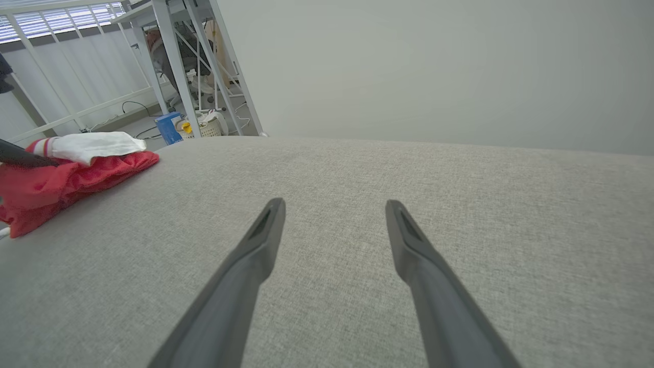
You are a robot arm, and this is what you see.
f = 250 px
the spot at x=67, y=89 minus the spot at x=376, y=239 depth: 178.1 cm
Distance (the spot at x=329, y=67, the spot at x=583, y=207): 46.0 cm
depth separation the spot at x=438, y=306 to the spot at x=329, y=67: 44.6 cm
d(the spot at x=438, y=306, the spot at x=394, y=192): 14.6 cm
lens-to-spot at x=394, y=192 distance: 20.6 cm
